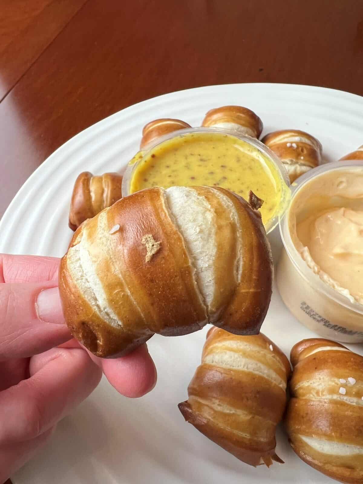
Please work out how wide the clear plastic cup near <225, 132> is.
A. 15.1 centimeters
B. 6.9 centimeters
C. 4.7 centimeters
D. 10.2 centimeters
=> B. 6.9 centimeters
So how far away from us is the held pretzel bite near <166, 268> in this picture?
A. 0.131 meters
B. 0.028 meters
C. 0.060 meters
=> A. 0.131 meters
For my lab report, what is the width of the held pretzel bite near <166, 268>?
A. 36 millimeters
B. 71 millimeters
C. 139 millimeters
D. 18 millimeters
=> A. 36 millimeters
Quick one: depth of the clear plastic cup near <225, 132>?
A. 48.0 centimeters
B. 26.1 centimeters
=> B. 26.1 centimeters
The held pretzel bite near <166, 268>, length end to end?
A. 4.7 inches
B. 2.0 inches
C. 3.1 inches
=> B. 2.0 inches
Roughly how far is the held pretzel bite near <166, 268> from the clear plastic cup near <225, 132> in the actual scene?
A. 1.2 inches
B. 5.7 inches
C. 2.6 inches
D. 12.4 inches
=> B. 5.7 inches
